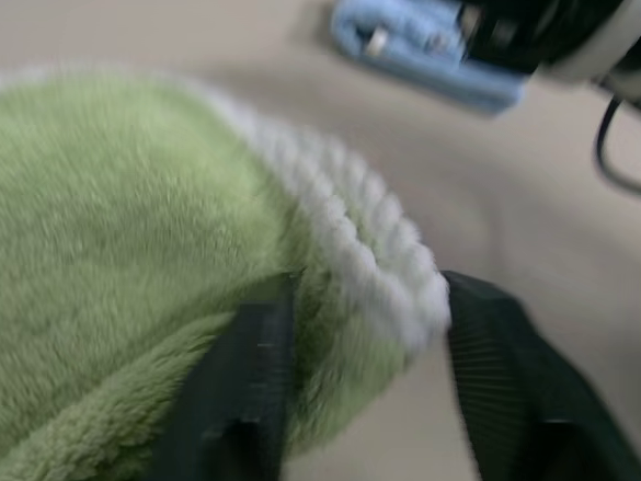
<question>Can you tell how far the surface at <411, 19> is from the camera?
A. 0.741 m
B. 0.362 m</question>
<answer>B</answer>
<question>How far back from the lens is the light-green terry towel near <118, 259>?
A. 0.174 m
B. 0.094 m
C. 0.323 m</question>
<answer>B</answer>
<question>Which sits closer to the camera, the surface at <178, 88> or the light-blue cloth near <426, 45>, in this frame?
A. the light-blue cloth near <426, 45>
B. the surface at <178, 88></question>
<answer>B</answer>
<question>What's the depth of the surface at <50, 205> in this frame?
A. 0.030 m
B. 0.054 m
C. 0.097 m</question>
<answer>C</answer>
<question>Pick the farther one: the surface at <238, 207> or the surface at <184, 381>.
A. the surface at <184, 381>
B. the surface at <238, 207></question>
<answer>B</answer>
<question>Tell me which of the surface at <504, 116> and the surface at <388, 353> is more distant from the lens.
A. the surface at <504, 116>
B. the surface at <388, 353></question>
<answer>A</answer>
